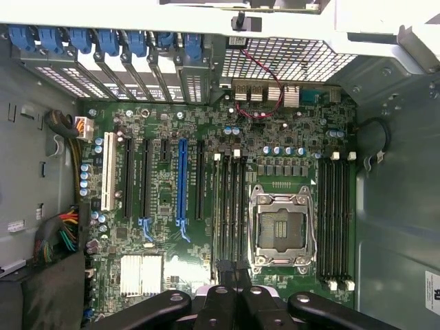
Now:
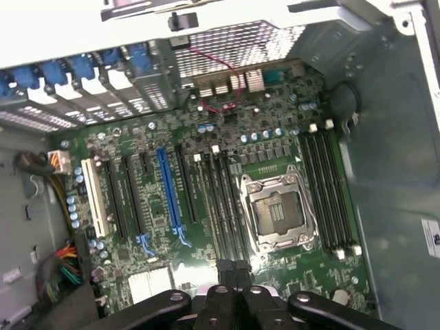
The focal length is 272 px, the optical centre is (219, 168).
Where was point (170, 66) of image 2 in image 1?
[215, 62]
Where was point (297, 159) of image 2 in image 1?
[312, 182]
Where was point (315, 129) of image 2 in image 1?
[337, 157]
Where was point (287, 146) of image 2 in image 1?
[305, 167]
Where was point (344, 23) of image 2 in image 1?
[398, 62]
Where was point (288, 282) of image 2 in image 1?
hidden
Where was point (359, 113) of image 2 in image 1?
[386, 152]
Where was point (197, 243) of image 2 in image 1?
[196, 240]
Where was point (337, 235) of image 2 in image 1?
[334, 266]
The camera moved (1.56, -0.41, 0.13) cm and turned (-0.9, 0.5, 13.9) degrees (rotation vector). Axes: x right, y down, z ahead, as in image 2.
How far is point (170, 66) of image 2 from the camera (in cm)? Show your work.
Match in image 1: (215, 62)
Lens distortion: small
Without the rotation = (215, 62) rotated by (0.9, -0.5, -13.9) degrees = (187, 61)
Shift in x = 187 - 170 = 17 px
Pixels from centre = 187 - 219 = -32 px
Depth = (focal length · move right - pixels from centre · move ahead) / shift = (272 · 1.56 - (-32) · 0.13) / 17 = (424.32 - (-4.16)) / 17 = 428.48 / 17 = 25.2 cm
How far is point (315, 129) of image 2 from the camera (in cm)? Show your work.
Match in image 1: (337, 157)
Lens distortion: small
Without the rotation = (337, 157) rotated by (0.9, -0.5, -13.9) degrees = (328, 125)
Shift in x = 328 - 315 = 13 px
Pixels from centre = 328 - 219 = 109 px
Depth = (focal length · move right - pixels from centre · move ahead) / shift = (272 · 1.56 - 109 · 0.13) / 13 = (424.32 - 14.17) / 13 = 410.15 / 13 = 31.5 cm
